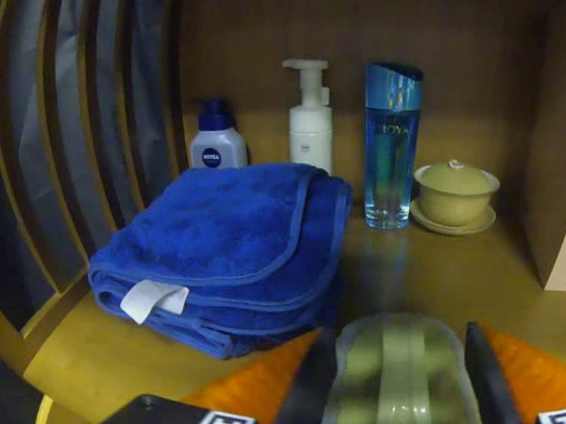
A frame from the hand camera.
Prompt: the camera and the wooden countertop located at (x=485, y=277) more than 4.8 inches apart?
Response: Yes.

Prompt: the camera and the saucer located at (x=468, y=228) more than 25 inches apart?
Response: No.

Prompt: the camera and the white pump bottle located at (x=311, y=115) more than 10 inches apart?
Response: Yes.

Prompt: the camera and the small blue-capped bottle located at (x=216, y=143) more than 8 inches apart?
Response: Yes.

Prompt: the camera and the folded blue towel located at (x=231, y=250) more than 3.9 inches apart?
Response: Yes.

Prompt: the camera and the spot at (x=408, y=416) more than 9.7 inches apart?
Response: No.

